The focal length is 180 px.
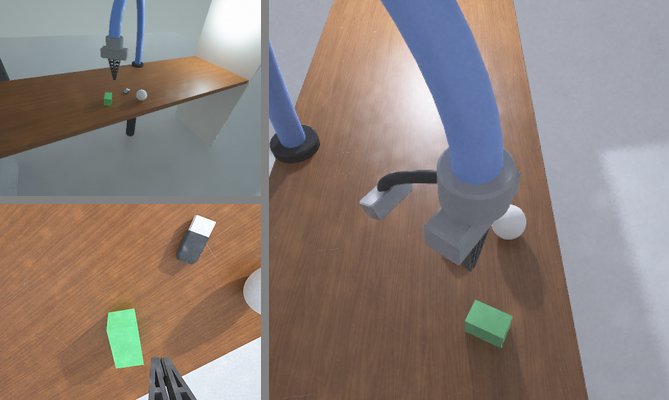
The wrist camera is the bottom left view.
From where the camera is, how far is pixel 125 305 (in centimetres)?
22.3

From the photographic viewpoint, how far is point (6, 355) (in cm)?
24.6

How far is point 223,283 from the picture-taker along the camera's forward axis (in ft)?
0.717

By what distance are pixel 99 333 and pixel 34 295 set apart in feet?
0.316

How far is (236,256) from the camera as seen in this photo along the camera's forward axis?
20.5 centimetres

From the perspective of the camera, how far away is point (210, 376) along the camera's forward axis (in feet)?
4.561

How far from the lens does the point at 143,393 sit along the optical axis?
0.970 ft

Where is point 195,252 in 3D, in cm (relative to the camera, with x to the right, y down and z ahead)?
(6.8, -5.2, 18.8)

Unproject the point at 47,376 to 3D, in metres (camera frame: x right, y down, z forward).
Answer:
(-0.128, 0.114, 0.268)

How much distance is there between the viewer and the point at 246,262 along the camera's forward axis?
20.9 centimetres

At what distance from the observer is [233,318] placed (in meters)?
0.242

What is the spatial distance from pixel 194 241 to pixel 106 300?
0.385 ft

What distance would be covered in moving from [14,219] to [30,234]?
21mm

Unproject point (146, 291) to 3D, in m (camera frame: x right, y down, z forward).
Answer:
(0.020, -0.013, 0.216)

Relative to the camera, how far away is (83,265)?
0.647 feet

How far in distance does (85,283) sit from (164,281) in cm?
9.3
